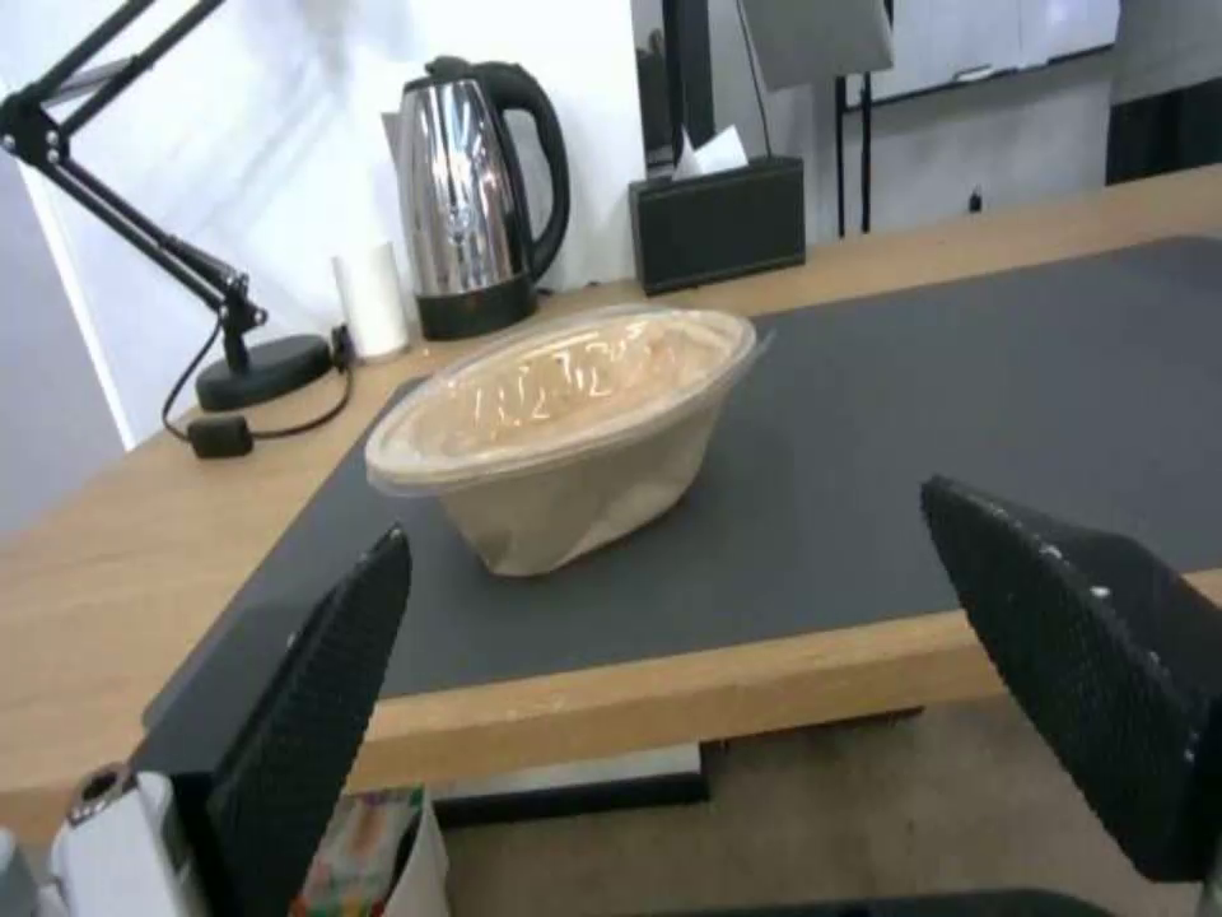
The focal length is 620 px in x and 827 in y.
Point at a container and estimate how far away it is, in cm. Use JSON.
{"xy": [609, 450], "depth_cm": 26.4}
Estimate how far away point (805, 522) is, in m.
0.311
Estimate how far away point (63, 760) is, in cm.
28.3
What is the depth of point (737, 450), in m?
0.388
